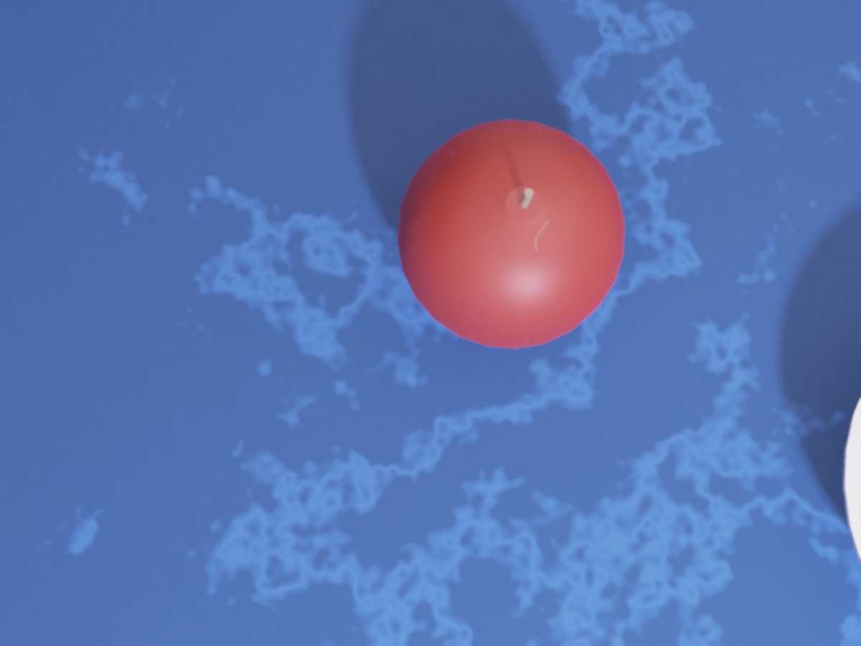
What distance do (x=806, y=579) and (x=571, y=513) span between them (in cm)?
8.3

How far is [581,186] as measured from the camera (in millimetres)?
287

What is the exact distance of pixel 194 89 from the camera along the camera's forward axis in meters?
0.355

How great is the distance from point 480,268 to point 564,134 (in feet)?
0.180

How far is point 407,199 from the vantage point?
301 millimetres

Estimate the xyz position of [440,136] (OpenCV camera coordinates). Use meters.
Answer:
(0.004, -0.068, 0.355)

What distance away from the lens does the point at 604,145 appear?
0.357 m

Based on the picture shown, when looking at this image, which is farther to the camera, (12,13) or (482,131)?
(12,13)

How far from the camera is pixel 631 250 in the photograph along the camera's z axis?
1.148 ft

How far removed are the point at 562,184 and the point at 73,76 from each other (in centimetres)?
18.9

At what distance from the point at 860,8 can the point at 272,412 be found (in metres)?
0.270

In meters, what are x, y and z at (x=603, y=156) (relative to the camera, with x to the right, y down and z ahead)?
(0.064, -0.061, 0.356)

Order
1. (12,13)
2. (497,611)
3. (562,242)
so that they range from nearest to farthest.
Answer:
(562,242), (497,611), (12,13)

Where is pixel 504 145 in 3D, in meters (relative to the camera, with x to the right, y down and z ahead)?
(0.022, -0.053, 0.289)

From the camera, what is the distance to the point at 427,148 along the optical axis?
1.161 feet

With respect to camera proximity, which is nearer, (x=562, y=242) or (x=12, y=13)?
(x=562, y=242)

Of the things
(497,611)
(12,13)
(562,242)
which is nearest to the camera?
(562,242)

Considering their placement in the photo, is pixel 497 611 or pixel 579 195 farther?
pixel 497 611

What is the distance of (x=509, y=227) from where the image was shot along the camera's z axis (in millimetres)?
280

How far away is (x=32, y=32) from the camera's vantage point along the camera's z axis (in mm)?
356

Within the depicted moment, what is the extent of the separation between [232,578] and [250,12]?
205mm

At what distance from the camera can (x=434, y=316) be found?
1.013 feet
